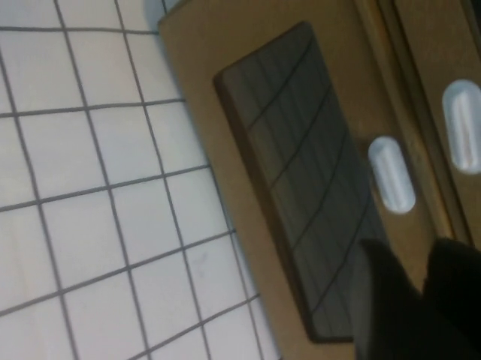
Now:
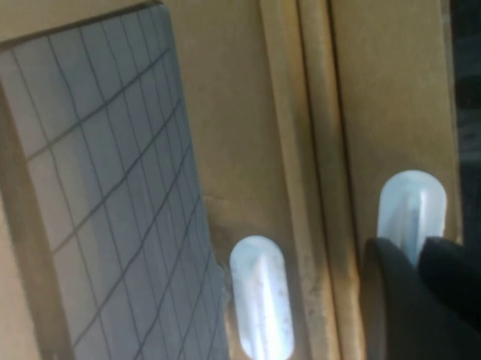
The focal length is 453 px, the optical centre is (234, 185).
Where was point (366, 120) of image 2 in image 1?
[428, 57]
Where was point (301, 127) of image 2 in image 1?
[393, 71]
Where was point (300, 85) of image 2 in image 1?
[387, 48]
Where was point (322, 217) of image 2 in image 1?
[416, 118]
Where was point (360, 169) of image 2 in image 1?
[431, 85]
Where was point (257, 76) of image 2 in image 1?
[364, 50]
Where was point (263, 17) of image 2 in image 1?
[361, 19]
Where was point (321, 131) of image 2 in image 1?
[405, 70]
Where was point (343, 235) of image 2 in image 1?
[430, 125]
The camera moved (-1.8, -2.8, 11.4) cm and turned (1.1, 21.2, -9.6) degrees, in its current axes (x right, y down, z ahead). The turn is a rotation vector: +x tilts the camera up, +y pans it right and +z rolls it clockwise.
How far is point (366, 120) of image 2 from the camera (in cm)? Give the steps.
Same point in image 1: (428, 57)
Lens distortion: small
Without the rotation = (428, 57) rotated by (-1.1, -21.2, 9.6) degrees = (266, 95)
Parallax in x = 266 - 366 = -100 px
Pixels from centre = 266 - 234 = 32 px
Depth = (focal length * move right - pixels from centre * move ahead) / parallax = (453 * (-1.8) - 32 * 11.4) / (-100) = (-815.4 - 364.8) / (-100) = -1180.2 / (-100) = 11.8 cm
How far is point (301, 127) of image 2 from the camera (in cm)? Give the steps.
Same point in image 1: (393, 71)
Lens distortion: small
Without the rotation = (393, 71) rotated by (-1.1, -21.2, 9.6) degrees = (234, 100)
Parallax in x = 234 - 301 = -67 px
Pixels from centre = 234 - 234 = 0 px
Depth = (focal length * move right - pixels from centre * move ahead) / parallax = (453 * (-1.8) - 0 * 11.4) / (-67) = (-815.4 - 0) / (-67) = -815.4 / (-67) = 12.2 cm
